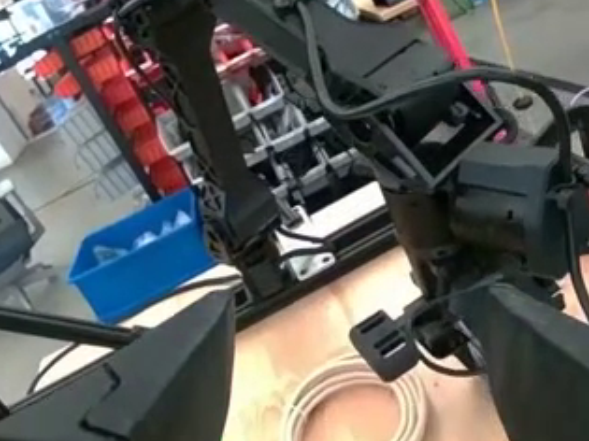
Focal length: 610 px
Query: What's nearer the camera in this picture, the surface at (530, 255) or the surface at (498, 341)?
Result: The nearer to the camera, of the surface at (530, 255) and the surface at (498, 341), is the surface at (498, 341).
Query: What's nearer the camera in this picture, the surface at (94, 419) or the surface at (580, 159)?
Result: The nearer to the camera, of the surface at (94, 419) and the surface at (580, 159), is the surface at (94, 419).
Query: What's nearer the camera in this picture, the surface at (522, 47) or the surface at (141, 191)?
Result: The nearer to the camera, of the surface at (522, 47) and the surface at (141, 191), is the surface at (141, 191).
